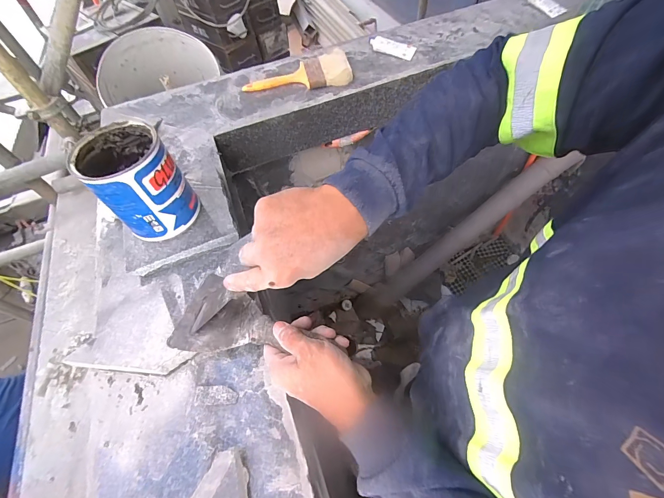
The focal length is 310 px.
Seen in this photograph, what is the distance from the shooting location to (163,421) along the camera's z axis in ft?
1.067

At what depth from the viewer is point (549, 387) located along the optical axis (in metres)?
0.215

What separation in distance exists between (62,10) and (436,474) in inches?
47.16

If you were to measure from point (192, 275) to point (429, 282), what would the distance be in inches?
50.52

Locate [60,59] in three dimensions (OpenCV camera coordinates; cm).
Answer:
(-72.6, -50.8, 83.1)

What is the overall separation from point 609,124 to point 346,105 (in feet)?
1.591

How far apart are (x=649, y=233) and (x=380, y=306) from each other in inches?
52.46

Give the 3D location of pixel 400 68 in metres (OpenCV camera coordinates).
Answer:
(0.146, -0.382, 0.654)

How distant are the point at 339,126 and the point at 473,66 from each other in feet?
1.332

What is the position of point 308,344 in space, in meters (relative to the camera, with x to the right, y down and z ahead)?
(-0.022, 0.090, 0.294)

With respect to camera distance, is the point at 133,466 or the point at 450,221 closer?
the point at 133,466

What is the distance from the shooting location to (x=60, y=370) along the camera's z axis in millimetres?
755

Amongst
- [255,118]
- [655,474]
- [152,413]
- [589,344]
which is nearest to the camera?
[655,474]

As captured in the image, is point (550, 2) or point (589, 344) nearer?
point (589, 344)

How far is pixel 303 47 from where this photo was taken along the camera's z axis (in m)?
2.159

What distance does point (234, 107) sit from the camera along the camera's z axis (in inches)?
24.19

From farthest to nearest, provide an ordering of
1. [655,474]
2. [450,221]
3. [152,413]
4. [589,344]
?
[450,221], [152,413], [589,344], [655,474]

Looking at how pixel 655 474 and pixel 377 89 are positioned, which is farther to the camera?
pixel 377 89

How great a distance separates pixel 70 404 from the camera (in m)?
0.713

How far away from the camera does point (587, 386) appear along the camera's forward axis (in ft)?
0.628

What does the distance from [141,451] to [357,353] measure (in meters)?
1.116

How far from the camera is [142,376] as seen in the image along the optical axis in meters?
0.351

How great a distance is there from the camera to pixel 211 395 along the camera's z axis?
0.328m
